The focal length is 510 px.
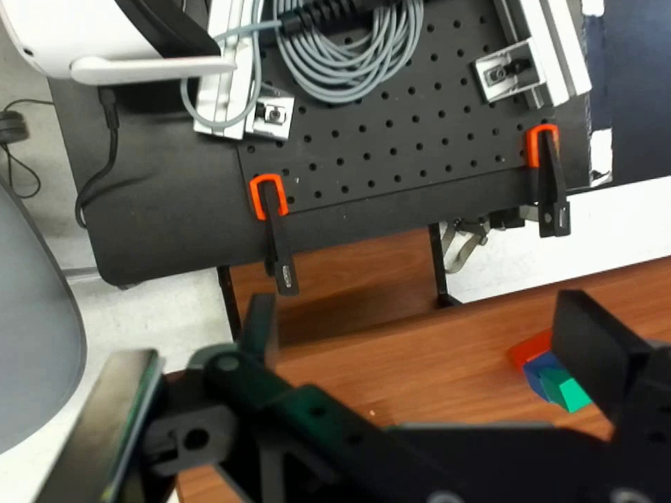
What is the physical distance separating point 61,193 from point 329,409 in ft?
4.06

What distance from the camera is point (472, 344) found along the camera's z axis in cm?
51.3

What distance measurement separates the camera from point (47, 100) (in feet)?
3.64

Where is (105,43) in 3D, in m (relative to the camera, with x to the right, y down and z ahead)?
(-0.135, -0.122, 0.302)

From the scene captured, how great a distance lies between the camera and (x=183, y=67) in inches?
12.37

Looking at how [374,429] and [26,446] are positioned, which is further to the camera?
[26,446]

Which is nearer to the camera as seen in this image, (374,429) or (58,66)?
(374,429)

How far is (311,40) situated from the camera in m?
0.43

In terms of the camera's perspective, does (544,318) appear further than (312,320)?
No

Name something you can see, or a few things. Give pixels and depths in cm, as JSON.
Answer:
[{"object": "black perforated bench", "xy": [373, 154], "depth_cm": 47.8}]

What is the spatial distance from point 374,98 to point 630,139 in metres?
0.28

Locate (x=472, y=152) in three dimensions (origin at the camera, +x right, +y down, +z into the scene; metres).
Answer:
(0.132, -0.096, 0.497)

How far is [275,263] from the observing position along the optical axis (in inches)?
18.41

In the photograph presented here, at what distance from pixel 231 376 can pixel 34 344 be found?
2.359ft

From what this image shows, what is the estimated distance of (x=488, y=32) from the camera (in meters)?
0.48

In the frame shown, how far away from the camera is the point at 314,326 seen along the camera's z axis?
124.6cm

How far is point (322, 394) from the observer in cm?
9.5

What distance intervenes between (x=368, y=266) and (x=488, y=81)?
81.5 cm
